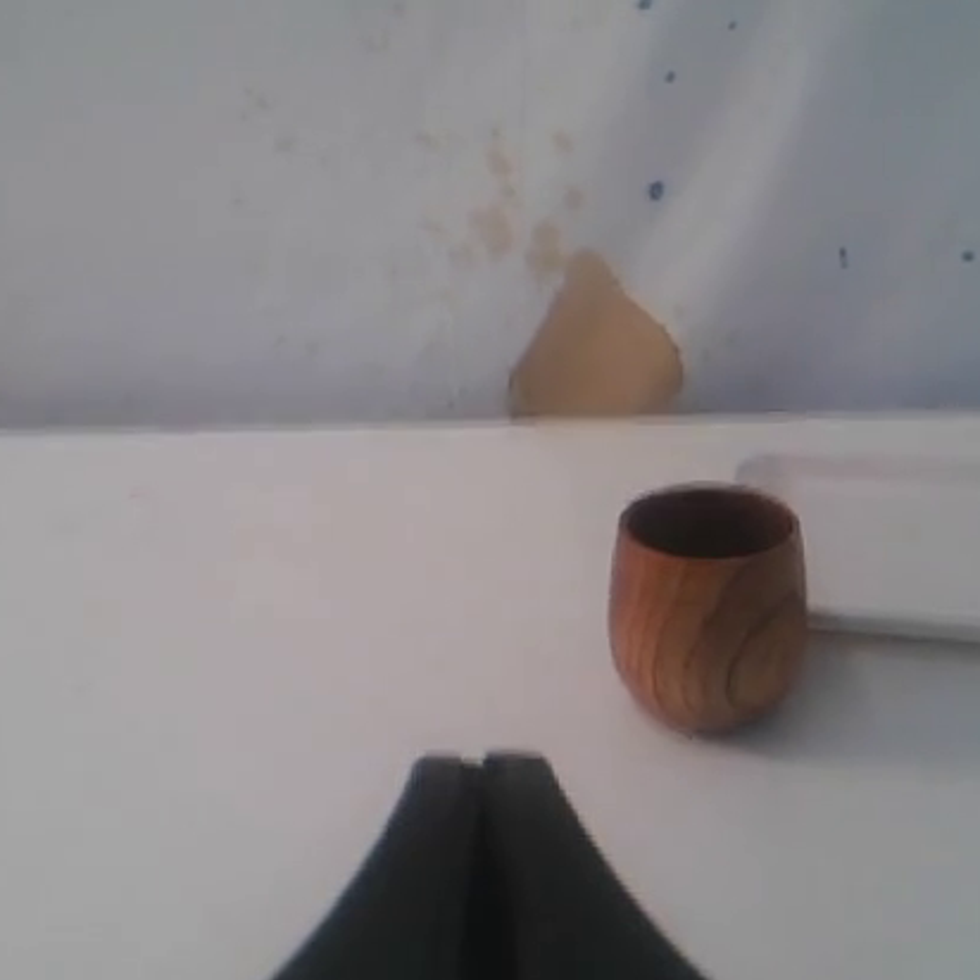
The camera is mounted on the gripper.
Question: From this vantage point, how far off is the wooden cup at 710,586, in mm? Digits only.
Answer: 395

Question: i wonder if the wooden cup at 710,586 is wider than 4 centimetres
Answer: yes

